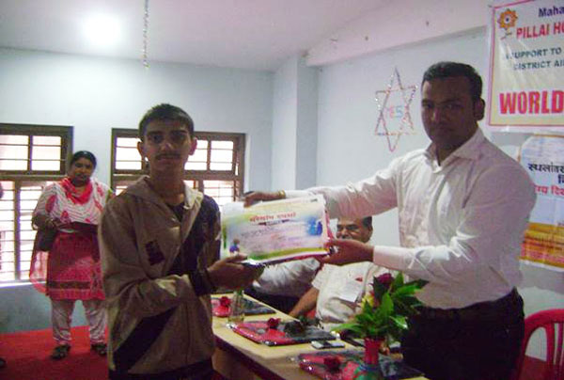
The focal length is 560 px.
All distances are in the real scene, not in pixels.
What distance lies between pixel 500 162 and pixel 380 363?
841 mm

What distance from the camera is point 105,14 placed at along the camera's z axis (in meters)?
4.14

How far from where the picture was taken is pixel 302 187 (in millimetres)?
5180

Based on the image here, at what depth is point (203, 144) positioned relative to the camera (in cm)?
572

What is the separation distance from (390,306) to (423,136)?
2.37m

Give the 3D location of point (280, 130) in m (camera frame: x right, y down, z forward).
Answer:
(-0.01, -0.60, 5.55)

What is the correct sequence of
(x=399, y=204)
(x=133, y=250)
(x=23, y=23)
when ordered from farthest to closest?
(x=23, y=23) → (x=399, y=204) → (x=133, y=250)

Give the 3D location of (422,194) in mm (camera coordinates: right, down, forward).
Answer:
(538, 16, 2131)

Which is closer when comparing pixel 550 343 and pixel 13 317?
pixel 550 343

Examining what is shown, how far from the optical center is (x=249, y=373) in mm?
2299

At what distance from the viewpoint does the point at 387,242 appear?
4215 millimetres

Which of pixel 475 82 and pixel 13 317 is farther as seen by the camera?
pixel 13 317

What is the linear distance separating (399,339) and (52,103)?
4054 mm

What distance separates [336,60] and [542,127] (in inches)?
88.1

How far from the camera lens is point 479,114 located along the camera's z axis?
206cm

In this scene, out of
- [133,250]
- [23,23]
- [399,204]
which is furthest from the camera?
[23,23]

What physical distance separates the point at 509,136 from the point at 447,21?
0.91 m

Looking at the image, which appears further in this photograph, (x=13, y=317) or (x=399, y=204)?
(x=13, y=317)

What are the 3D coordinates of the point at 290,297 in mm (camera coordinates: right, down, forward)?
(62, 748, 3869)

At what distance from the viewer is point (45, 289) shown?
173 inches

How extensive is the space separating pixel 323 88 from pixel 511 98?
7.47 ft

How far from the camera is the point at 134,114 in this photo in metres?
5.20

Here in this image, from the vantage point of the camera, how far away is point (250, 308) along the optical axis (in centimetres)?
287
